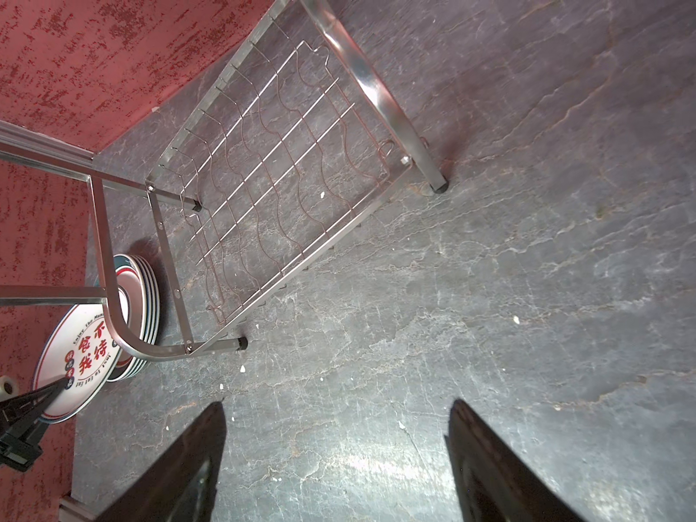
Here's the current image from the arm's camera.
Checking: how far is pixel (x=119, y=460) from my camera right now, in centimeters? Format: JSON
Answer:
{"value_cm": 50.7}
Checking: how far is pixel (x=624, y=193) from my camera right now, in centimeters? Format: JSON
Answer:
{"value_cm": 23.1}
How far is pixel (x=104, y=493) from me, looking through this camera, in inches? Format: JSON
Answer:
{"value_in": 20.4}
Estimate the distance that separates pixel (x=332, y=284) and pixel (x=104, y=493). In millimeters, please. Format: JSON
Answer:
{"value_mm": 598}
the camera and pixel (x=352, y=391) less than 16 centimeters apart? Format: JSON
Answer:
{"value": false}
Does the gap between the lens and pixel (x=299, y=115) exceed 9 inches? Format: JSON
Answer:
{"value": true}
